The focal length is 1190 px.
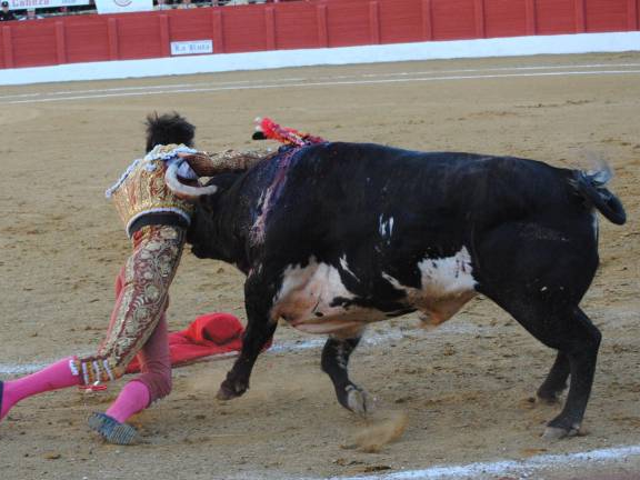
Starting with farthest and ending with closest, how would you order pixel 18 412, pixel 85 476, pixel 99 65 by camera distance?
pixel 99 65 > pixel 18 412 > pixel 85 476

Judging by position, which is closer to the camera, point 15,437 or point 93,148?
point 15,437

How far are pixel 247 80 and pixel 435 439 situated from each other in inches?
544

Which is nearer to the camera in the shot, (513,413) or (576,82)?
(513,413)

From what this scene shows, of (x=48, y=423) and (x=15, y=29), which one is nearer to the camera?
(x=48, y=423)

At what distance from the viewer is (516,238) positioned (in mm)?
3269

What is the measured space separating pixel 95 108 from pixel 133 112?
0.95 meters

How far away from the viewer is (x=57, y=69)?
21088mm

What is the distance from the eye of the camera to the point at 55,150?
9.87 m

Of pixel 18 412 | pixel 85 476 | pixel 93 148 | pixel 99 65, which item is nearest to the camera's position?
pixel 85 476

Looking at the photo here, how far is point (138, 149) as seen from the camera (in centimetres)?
967

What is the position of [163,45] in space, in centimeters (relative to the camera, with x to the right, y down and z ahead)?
(-289, -361, 2192)

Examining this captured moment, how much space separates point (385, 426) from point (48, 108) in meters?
11.1

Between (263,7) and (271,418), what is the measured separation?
1832 centimetres

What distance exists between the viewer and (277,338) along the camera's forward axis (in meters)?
4.86

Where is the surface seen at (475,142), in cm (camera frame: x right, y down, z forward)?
(114, -71, 878)

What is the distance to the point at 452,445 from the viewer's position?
342 cm

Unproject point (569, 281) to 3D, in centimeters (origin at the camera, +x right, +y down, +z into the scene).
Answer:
(68, 11, 326)

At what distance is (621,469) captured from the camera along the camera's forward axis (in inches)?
123

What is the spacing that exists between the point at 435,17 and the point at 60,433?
58.0 ft

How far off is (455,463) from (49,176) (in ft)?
19.5

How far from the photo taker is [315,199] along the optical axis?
11.9 feet

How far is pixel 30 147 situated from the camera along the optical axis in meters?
10.2
